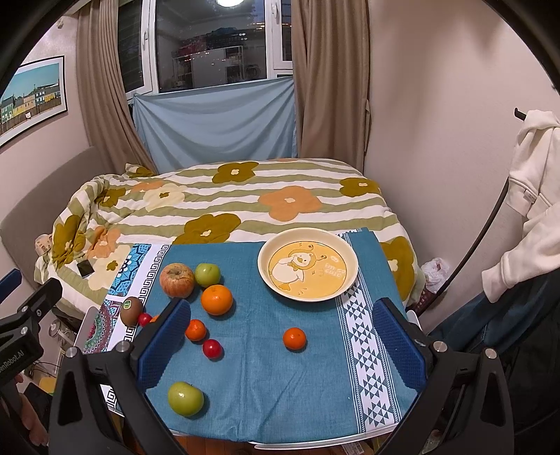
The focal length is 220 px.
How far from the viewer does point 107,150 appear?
1236mm

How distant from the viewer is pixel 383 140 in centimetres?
112.4

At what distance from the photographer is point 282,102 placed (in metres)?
1.353

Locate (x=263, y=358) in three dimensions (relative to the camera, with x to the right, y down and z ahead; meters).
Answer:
(-0.026, 0.189, 0.305)

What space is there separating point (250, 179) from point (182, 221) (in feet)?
1.491

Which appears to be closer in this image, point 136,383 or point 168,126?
point 136,383

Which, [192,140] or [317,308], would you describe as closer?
[317,308]

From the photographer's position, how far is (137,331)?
32.6cm

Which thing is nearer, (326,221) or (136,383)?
(136,383)

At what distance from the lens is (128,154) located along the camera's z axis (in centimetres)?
137.0

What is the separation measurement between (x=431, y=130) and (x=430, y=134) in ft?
0.069

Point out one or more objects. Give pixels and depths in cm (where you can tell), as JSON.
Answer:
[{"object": "blue cloth", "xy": [266, 378], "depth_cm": 27.8}, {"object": "cream bowl", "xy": [308, 268], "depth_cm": 44.2}, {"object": "white hoodie", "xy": [525, 210]}, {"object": "larger green apple", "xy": [184, 398], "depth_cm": 21.1}]

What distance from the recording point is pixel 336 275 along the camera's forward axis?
1.387 ft

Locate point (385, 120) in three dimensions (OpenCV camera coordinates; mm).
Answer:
(641, -727, 1041)

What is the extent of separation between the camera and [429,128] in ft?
2.294

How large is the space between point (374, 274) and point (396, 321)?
0.369 meters

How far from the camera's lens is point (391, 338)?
0.085 meters

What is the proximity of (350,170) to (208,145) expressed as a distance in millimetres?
1082
